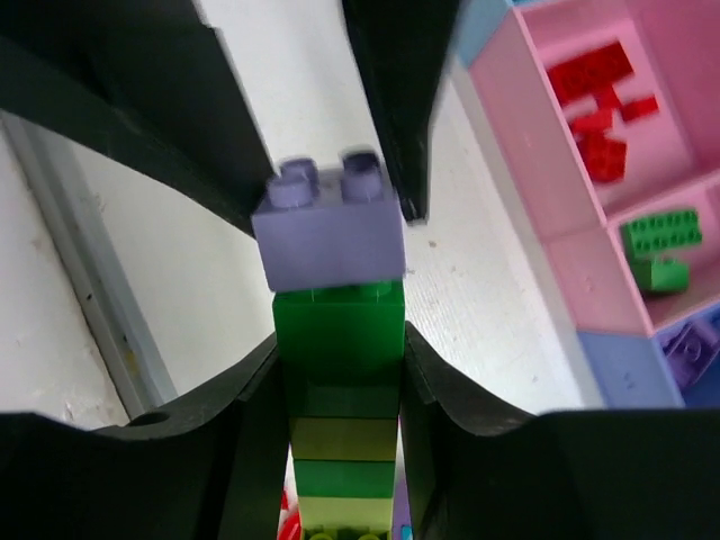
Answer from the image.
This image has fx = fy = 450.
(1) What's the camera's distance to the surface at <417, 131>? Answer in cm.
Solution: Its depth is about 8 centimetres.
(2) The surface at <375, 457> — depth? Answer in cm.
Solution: 13 centimetres, roughly.
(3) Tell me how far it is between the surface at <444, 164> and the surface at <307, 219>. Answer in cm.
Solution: Roughly 27 centimetres in a straight line.
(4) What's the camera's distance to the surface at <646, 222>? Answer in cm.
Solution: 34 centimetres or so.
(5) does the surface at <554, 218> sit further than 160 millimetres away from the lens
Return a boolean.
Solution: true
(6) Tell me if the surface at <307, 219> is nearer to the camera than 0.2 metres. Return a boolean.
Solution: true
